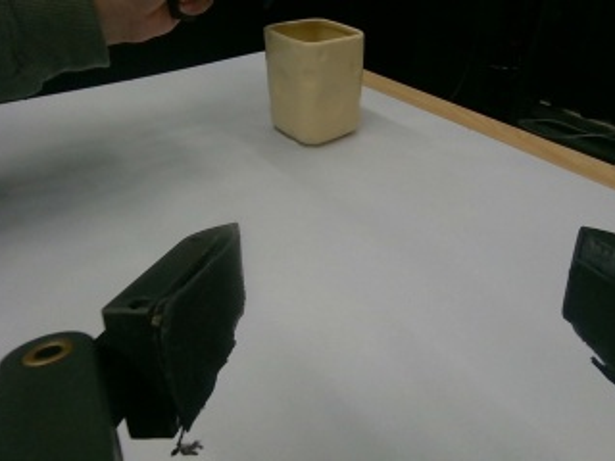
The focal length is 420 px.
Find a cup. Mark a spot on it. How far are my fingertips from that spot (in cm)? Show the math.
Where the fingertips would meet: pixel (395, 254), depth ≈ 11.2 cm
Cup: pixel (314, 79), depth ≈ 40.6 cm
Forward = object depth - fingertip depth = 40.6 - 11.2 = 29.4 cm
Right of the fingertips ≈ -5.6 cm
Down from the fingertips ≈ -15.3 cm
Straight-line distance = sqrt(forward^2 + right^2 + down^2) = sqrt(29.4^2 + (-5.6)^2 + (-15.3)^2) = 33.6 cm
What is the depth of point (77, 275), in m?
0.296
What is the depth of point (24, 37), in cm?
30.6
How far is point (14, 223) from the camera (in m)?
0.336
